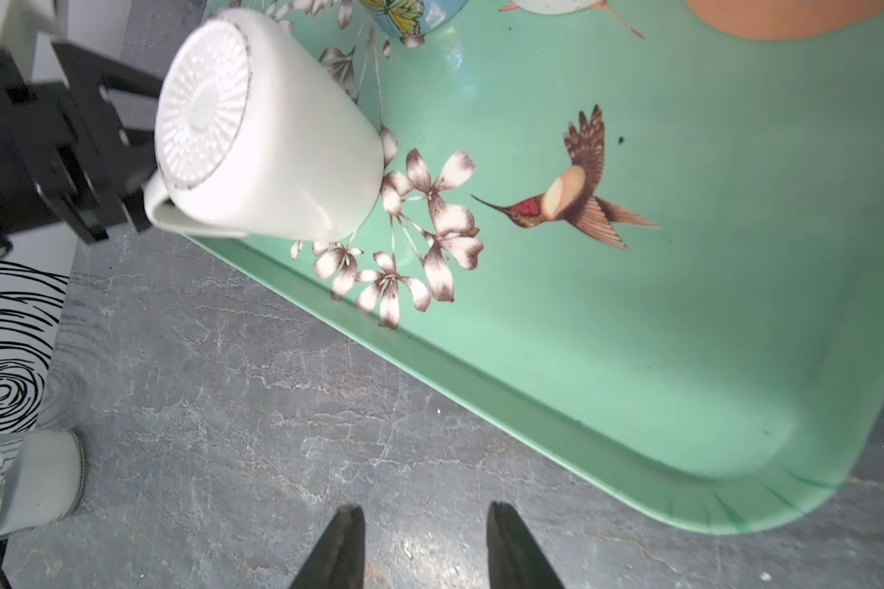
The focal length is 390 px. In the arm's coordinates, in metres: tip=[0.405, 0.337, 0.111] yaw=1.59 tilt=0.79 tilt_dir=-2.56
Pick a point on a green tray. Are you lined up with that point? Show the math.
Green tray: pixel (692, 364)
Going straight down, the gripper lands at: (527, 458)
Offset right in the image ≈ 0.068 m
Offset up in the image ≈ 0.040 m
Image right, in the arm's axes = (cos(yaw), sin(yaw)) = (cos(1.59), sin(1.59)) = (-0.019, 1.000)
Image up, in the arm's axes = (-sin(yaw), cos(yaw)) = (-1.000, -0.019)
Move = offset right × image right + offset up × image up = 0.068 × (-0.019, 1.000) + 0.040 × (-1.000, -0.019) = (-0.041, 0.067) m
Target = tip + move = (0.405, 0.337) + (-0.041, 0.067) = (0.364, 0.404) m
Length of the move = √((-0.041)² + 0.067²) = 0.079 m
Lined up (within 0.02 m)? 0.079 ≥ 0.02, so no
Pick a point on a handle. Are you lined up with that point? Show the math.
Handle: pixel (163, 213)
Going straight down, the gripper lands at: (527, 458)
Offset right in the image ≈ -0.197 m
Offset up in the image ≈ 0.124 m
Image right, in the arm's axes = (cos(yaw), sin(yaw)) = (cos(1.59), sin(1.59)) = (-0.019, 1.000)
Image up, in the arm's axes = (-sin(yaw), cos(yaw)) = (-1.000, -0.019)
Move = offset right × image right + offset up × image up = -0.197 × (-0.019, 1.000) + 0.124 × (-1.000, -0.019) = (-0.120, -0.199) m
Target = tip + move = (0.405, 0.337) + (-0.120, -0.199) = (0.285, 0.138) m
Length of the move = √((-0.120)² + (-0.199)²) = 0.232 m
Lined up (within 0.02 m)? 0.232 ≥ 0.02, so no
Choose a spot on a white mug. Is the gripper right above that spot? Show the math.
White mug: pixel (266, 143)
Going straight down, the gripper lands at: (527, 458)
Offset right in the image ≈ -0.082 m
Offset up in the image ≈ 0.124 m
Image right, in the arm's axes = (cos(yaw), sin(yaw)) = (cos(1.59), sin(1.59)) = (-0.019, 1.000)
Image up, in the arm's axes = (-sin(yaw), cos(yaw)) = (-1.000, -0.019)
Move = offset right × image right + offset up × image up = -0.082 × (-0.019, 1.000) + 0.124 × (-1.000, -0.019) = (-0.122, -0.084) m
Target = tip + move = (0.405, 0.337) + (-0.122, -0.084) = (0.283, 0.253) m
Length of the move = √((-0.122)² + (-0.084)²) = 0.148 m
Lined up (within 0.02 m)? 0.148 ≥ 0.02, so no
